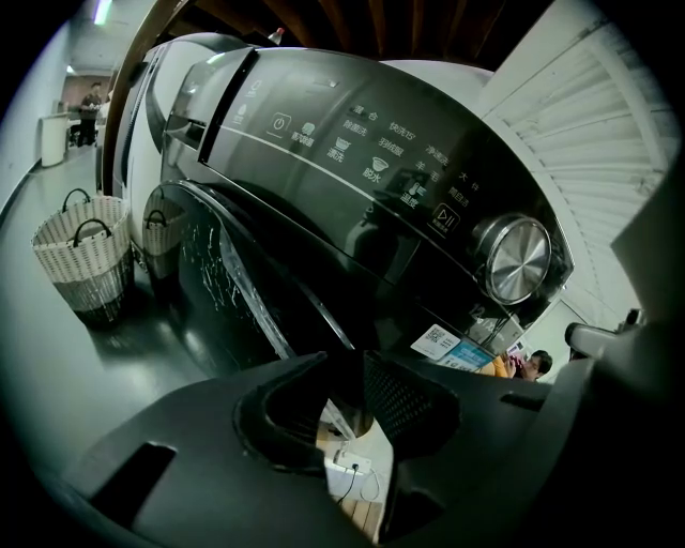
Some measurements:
- Does the machine at (x=353, y=161) lie beyond 20 cm of the camera? Write 1 for yes and 0 for no.
= 0
- What's the depth of the spot at (x=430, y=332) in this frame (centimeters)? Round it.
= 13
- Which has the lower depth value, the spot at (x=432, y=140) or the spot at (x=425, y=356)?
= spot at (x=432, y=140)
- Quick one: depth of the spot at (x=299, y=186) (centimeters)? Round it.
= 10
- The spot at (x=394, y=153) and the spot at (x=390, y=344): which is further from the camera?
= spot at (x=390, y=344)
- Quick sanity check: the spot at (x=409, y=162) more than 20 cm out from the camera? Write 1 for yes and 0 for no.
= 0
- Estimate the true distance between the machine at (x=353, y=161) and the spot at (x=430, y=332). I need it in centimeters. Round it.
= 15
